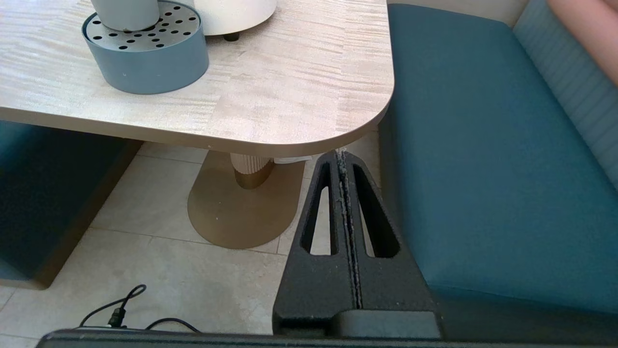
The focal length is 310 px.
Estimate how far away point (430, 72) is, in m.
0.954
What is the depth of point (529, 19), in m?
1.105
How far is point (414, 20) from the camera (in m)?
1.167
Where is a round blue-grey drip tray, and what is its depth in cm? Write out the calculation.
Pixel: (151, 59)
Endpoints: (95, 59), (204, 38)
Size in the image = √((204 - 95)² + (59 - 38)²) = 111 px
Physical size ≈ 11.3 cm
Distance from the camera = focal length × physical size / size in the image = 310 × 11.3 / 111 = 31.6 cm
